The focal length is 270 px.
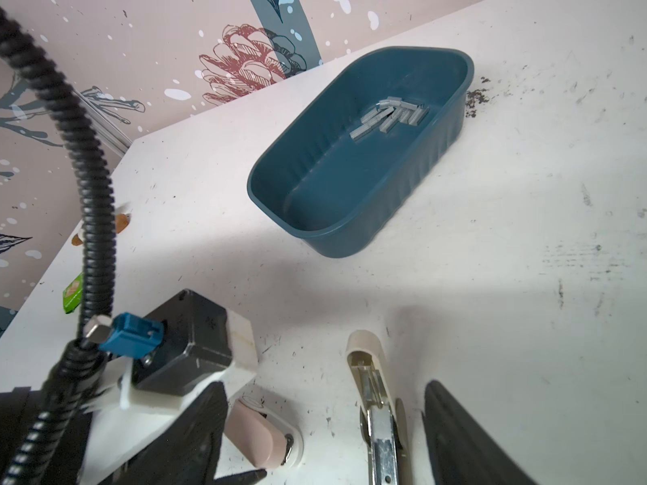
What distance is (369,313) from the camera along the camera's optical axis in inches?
9.74

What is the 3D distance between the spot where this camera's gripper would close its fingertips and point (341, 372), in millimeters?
148

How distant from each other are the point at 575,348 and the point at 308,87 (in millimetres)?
503

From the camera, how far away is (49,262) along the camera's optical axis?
639 millimetres

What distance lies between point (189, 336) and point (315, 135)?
29.9 centimetres

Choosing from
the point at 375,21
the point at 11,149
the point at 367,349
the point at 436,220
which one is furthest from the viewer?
the point at 11,149

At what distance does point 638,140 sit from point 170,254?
54.3cm

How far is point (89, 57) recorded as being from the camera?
0.610 m

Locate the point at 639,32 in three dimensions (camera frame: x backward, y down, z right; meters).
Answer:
(-0.272, -0.201, 0.322)

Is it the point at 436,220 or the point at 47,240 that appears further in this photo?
the point at 47,240

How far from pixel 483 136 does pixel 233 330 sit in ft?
1.000

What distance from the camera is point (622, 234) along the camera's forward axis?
0.198 metres

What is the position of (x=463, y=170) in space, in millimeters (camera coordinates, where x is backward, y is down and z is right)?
(-279, -70, 144)

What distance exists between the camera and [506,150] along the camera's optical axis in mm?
270

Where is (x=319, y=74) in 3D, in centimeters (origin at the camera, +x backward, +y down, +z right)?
(-51.1, -29.8, -0.8)

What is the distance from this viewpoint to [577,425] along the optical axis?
0.163m

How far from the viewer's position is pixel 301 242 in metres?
0.322

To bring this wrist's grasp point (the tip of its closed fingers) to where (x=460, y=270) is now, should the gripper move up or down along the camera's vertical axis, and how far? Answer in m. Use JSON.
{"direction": "up", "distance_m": 0.027}

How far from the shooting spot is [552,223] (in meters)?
0.221

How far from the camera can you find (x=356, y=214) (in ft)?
0.733

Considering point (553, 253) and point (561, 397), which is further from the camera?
point (553, 253)

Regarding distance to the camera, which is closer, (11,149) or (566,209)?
(566,209)

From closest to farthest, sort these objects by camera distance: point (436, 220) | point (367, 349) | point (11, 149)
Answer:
point (367, 349)
point (436, 220)
point (11, 149)

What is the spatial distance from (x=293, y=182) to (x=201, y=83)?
447 mm

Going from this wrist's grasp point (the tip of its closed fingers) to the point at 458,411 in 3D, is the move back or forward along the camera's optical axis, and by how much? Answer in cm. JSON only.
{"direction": "back", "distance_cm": 1.8}

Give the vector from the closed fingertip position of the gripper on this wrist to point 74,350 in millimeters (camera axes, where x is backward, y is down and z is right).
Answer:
(-3, -13, -88)

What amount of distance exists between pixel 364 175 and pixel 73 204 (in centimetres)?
77.2
